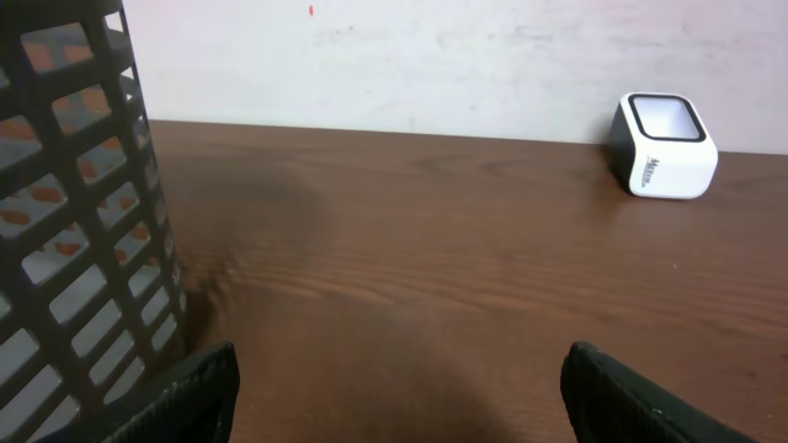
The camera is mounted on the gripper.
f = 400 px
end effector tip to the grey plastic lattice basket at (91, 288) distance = 17.0 cm.
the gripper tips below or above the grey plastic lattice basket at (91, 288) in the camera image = Below.
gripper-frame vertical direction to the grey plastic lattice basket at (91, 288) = Down.
